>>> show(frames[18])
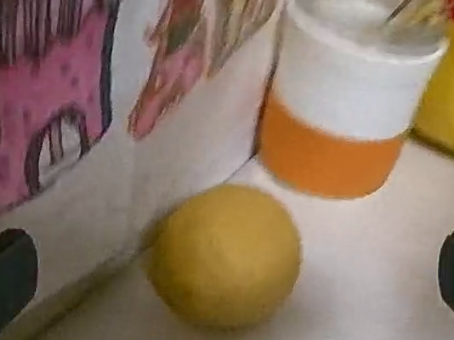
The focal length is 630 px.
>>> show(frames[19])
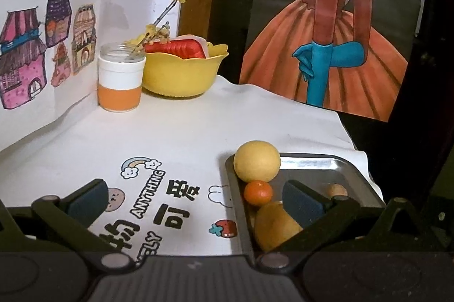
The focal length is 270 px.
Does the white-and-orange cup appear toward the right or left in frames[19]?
Left
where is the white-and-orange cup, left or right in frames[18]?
Right
